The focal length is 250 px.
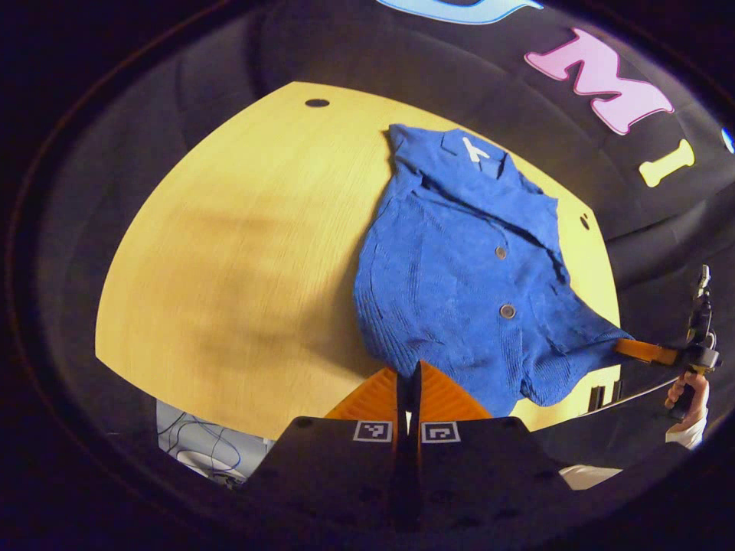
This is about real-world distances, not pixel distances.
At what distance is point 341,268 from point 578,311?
0.400 m

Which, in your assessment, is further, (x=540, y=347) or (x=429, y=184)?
(x=429, y=184)

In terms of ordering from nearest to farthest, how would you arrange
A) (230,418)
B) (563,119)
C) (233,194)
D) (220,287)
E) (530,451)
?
1. (530,451)
2. (230,418)
3. (220,287)
4. (233,194)
5. (563,119)

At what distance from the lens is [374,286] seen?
9.85 inches

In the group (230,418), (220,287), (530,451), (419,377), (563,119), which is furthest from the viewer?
(563,119)

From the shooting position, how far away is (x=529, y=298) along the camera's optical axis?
1.003 feet

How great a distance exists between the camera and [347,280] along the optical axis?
0.269 m

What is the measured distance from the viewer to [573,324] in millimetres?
290

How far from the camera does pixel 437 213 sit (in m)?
0.332

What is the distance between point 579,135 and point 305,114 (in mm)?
671

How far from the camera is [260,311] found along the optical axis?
23.5 centimetres

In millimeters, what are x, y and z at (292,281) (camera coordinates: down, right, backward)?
(7, -81, -256)

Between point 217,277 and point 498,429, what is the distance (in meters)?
0.285

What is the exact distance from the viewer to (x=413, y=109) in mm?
488

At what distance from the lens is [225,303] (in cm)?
23.0

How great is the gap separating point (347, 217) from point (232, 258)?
152mm

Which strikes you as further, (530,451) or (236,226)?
(236,226)

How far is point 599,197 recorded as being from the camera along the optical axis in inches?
19.85

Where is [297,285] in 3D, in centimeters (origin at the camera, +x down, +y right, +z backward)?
(1.1, -7.6, -25.5)

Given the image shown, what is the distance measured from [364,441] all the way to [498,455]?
44 millimetres

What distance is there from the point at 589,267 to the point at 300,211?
26.05 inches

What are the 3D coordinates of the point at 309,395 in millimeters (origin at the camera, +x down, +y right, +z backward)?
(131, -61, -210)
